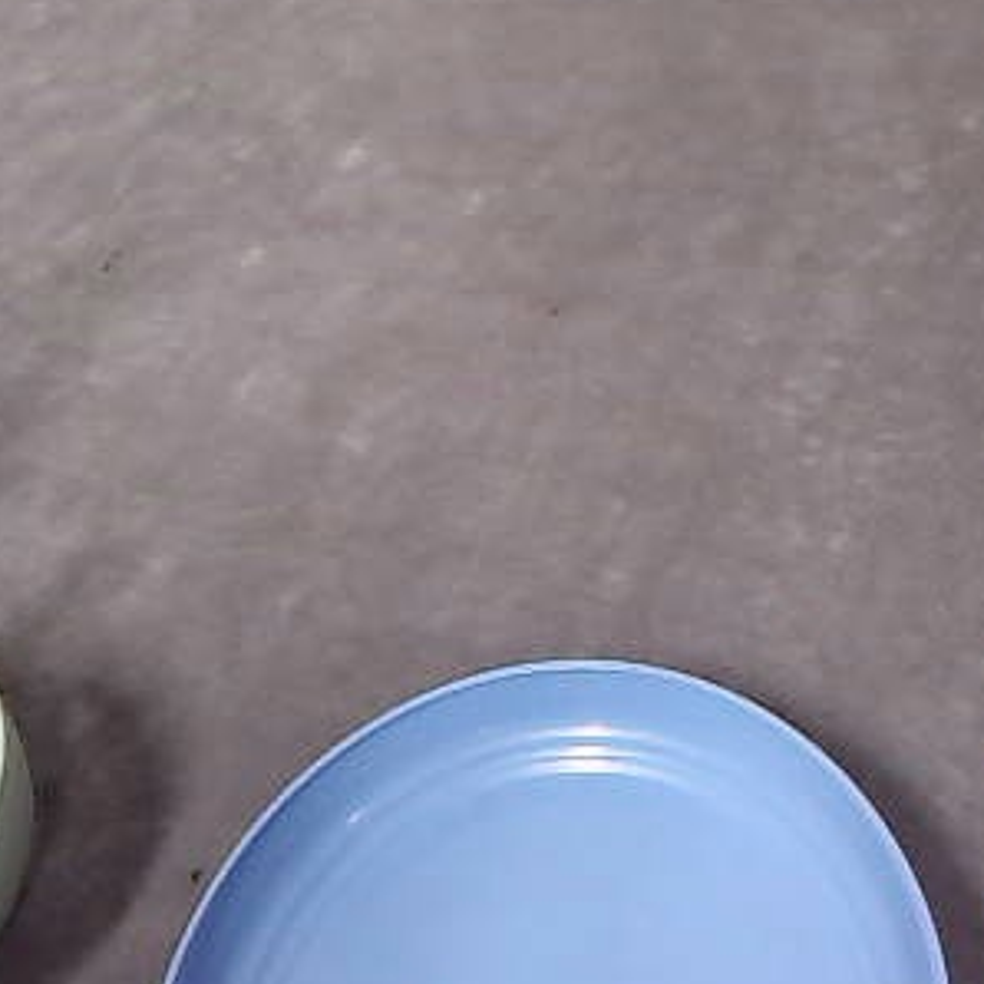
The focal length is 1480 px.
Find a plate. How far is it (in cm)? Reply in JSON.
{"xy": [553, 936], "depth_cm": 39.2}
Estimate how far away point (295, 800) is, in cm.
41.9
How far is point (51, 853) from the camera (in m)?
0.464
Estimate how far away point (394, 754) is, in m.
0.429
